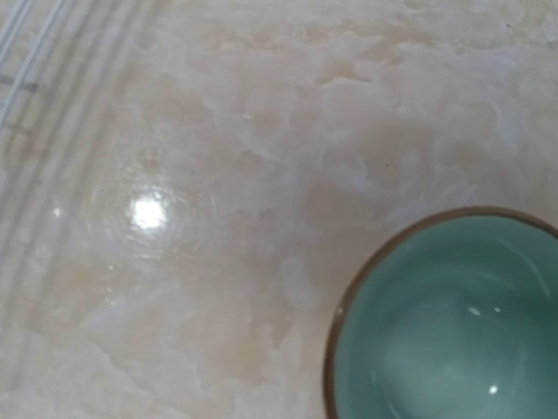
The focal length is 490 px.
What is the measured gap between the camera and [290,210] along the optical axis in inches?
9.01

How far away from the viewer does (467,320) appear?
208mm

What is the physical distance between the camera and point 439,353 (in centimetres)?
20.8

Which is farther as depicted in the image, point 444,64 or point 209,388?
point 444,64

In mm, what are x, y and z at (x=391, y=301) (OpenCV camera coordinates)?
(46, 38, 198)

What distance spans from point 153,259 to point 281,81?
0.348 ft

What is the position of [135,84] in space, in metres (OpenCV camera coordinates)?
(-0.071, -0.062, 0.234)

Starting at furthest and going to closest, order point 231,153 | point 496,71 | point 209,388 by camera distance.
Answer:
point 496,71
point 231,153
point 209,388

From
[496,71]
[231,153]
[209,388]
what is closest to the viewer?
[209,388]

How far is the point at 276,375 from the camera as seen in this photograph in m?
0.21

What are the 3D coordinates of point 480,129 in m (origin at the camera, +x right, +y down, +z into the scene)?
(0.105, -0.041, 0.244)

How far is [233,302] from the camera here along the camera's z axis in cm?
21.9

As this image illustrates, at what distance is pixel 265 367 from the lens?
0.21 metres

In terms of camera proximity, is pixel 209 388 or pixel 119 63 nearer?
pixel 209 388

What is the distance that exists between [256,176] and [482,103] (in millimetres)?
126

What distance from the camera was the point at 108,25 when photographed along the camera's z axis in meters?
0.24

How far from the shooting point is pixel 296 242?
0.743 feet

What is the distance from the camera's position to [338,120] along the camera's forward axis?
0.24 metres

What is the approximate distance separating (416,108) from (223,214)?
11.1 cm

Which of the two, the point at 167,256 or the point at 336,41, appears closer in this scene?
the point at 167,256

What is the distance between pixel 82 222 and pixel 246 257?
0.08 meters

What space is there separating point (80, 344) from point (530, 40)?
0.29 m

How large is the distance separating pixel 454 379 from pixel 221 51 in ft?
0.63
